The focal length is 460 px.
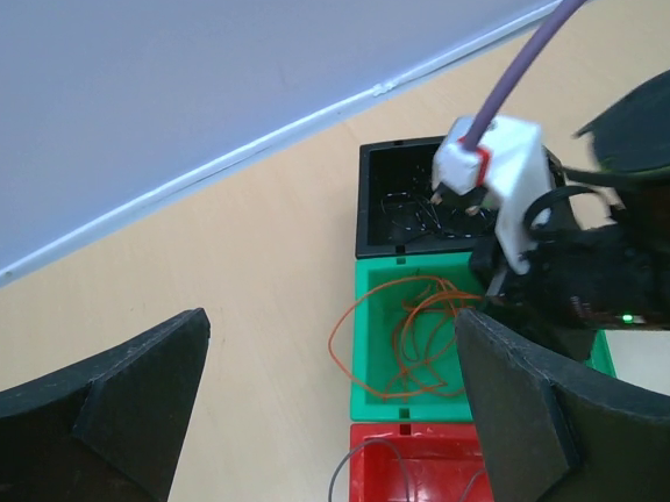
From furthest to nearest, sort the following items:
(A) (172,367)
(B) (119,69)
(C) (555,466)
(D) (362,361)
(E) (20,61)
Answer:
(B) (119,69), (E) (20,61), (D) (362,361), (A) (172,367), (C) (555,466)

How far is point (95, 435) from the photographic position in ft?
0.282

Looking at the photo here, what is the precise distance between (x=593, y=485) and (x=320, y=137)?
499 millimetres

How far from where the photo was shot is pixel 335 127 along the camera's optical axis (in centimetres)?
53.8

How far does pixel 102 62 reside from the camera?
0.428 meters

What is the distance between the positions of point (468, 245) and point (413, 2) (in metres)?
0.328

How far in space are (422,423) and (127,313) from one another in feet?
1.060

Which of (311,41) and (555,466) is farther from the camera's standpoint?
(311,41)

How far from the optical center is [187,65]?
462 millimetres

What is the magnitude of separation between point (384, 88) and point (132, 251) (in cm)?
35.1

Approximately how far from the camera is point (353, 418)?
0.278 m

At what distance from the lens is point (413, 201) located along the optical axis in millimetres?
432

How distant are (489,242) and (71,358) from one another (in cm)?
40.5

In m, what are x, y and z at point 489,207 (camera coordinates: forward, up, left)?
(0.228, 0.022, -0.078)

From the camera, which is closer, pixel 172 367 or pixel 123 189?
pixel 172 367

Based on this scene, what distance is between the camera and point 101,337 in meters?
0.447

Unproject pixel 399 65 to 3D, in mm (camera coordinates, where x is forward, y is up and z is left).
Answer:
(562, 227, -79)

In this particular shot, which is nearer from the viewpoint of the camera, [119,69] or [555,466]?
[555,466]

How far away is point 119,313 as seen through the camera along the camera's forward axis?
1.505 ft

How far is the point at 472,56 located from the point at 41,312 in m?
0.573

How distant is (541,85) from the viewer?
0.508 metres

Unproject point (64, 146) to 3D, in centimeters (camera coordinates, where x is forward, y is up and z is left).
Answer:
(47.0, 10.5, 27.4)

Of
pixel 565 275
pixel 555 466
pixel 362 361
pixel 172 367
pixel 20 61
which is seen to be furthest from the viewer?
pixel 20 61
